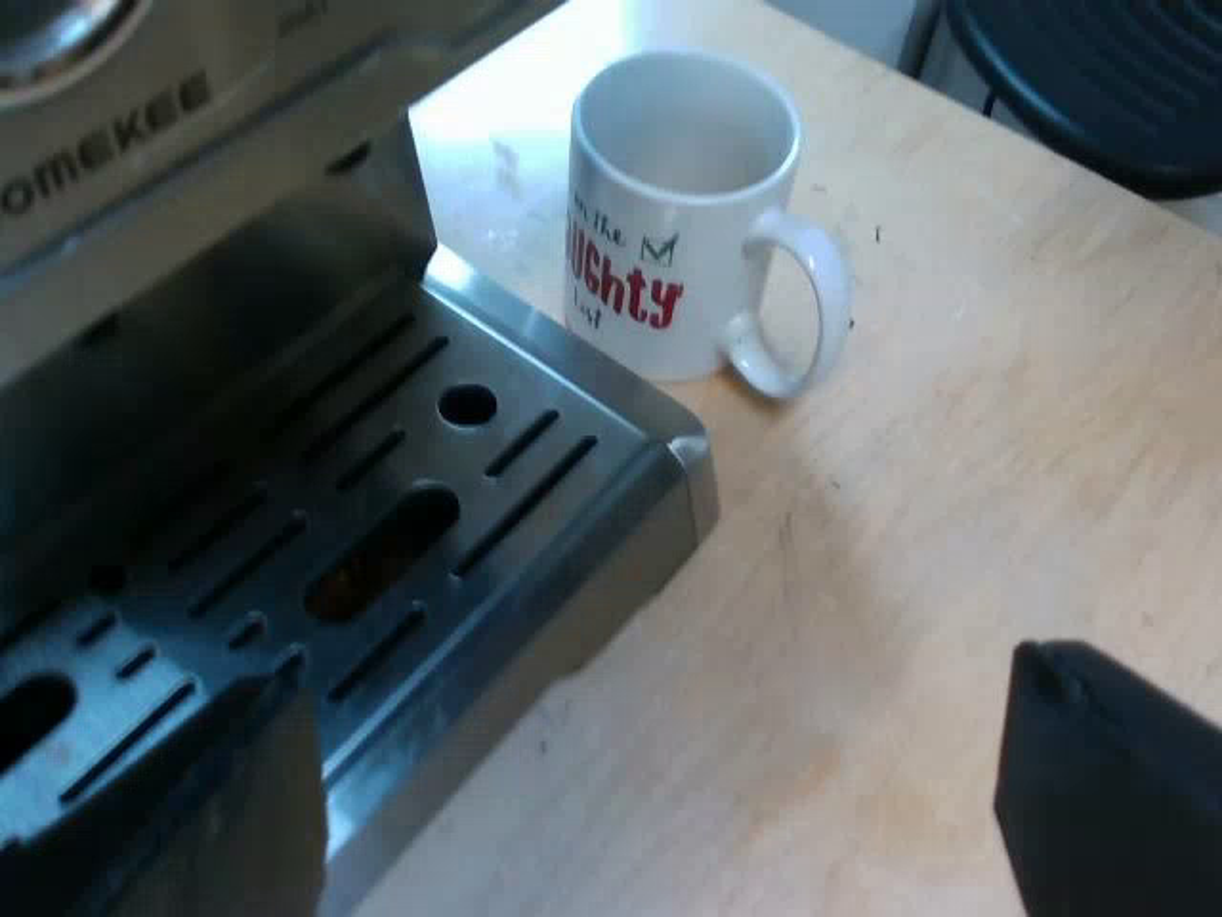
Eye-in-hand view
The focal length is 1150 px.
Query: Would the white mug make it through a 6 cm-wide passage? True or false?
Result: false
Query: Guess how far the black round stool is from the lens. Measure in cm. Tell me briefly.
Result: Roughly 95.9 cm from the viewpoint.
